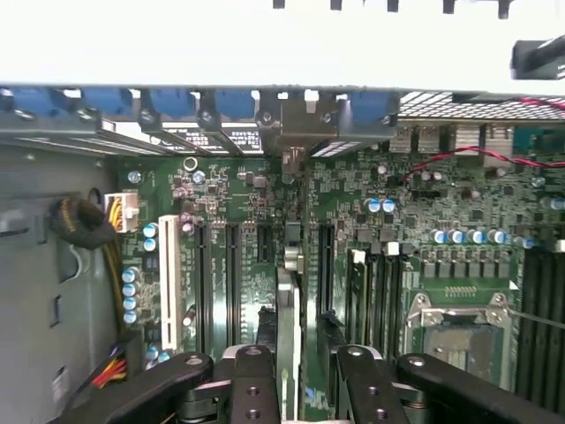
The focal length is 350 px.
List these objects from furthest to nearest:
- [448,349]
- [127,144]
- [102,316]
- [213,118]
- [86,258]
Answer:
[448,349] > [102,316] > [86,258] > [127,144] > [213,118]

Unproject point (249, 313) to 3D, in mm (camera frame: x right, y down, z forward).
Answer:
(-22, 66, 236)

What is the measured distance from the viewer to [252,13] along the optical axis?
0.07 meters

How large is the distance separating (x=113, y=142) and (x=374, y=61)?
0.12 m

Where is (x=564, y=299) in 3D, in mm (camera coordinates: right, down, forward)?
(199, 58, 242)

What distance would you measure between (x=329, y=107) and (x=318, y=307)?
15.3 cm

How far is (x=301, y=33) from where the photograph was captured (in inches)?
3.01

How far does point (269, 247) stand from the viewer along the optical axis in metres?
0.23

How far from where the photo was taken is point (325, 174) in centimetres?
23.0

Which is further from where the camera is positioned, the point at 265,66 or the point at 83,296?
the point at 83,296

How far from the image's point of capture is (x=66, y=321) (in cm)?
18.3

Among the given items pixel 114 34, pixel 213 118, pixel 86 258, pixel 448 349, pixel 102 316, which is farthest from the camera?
pixel 448 349

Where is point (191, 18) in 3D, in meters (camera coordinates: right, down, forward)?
(-0.020, -0.043, 0.075)

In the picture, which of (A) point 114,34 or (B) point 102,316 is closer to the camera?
(A) point 114,34

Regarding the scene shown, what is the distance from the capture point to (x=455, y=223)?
235 mm

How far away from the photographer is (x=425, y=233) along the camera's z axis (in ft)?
0.77

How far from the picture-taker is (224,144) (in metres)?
0.17

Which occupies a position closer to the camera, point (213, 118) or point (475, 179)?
point (213, 118)

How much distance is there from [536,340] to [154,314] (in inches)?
10.57

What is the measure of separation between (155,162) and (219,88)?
0.16 metres

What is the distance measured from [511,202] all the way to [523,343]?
0.331 ft

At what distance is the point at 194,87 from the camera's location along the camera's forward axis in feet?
0.26

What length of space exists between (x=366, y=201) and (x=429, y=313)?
8.9 cm
